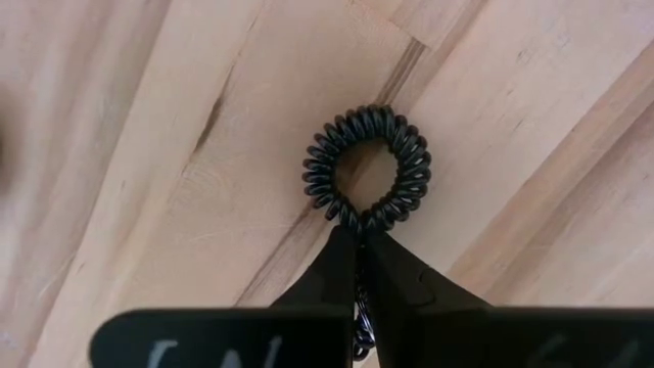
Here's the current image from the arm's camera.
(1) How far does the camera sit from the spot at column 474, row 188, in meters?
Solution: 0.085
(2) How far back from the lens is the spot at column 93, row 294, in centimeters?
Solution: 10.8
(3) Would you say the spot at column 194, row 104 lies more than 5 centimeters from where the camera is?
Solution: yep
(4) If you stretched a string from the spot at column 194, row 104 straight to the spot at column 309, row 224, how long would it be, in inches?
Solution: 1.6
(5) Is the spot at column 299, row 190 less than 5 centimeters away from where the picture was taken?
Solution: nope
